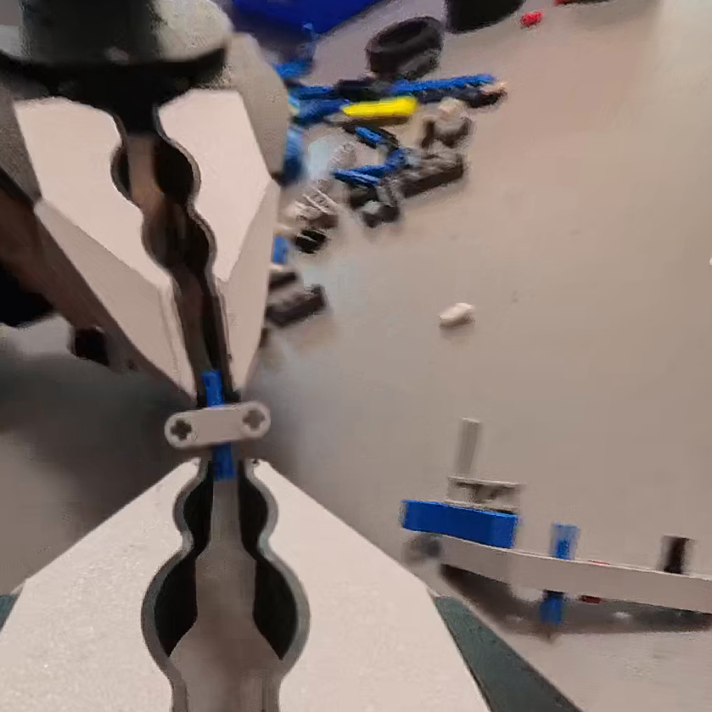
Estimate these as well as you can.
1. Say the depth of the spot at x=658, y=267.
271 millimeters
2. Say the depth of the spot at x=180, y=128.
197 millimeters
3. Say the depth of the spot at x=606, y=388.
232 millimeters
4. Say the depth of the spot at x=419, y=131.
402 millimeters
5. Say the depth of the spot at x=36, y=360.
332 millimeters
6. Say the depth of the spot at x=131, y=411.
279 millimeters
